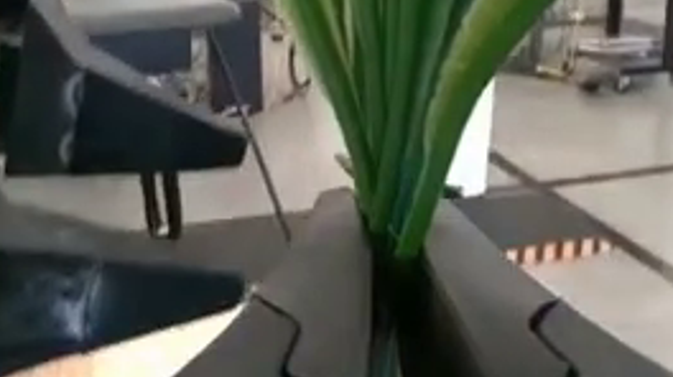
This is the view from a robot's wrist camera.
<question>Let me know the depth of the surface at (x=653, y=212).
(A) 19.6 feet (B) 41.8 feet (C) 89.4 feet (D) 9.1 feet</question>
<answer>(D) 9.1 feet</answer>
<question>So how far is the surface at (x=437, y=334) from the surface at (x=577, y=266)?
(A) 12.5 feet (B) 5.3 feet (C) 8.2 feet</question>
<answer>(C) 8.2 feet</answer>
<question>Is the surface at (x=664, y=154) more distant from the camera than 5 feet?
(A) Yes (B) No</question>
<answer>(A) Yes</answer>
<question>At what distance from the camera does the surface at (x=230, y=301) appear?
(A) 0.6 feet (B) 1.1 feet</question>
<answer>(A) 0.6 feet</answer>
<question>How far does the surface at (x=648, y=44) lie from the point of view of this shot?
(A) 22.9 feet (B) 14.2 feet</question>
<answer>(B) 14.2 feet</answer>
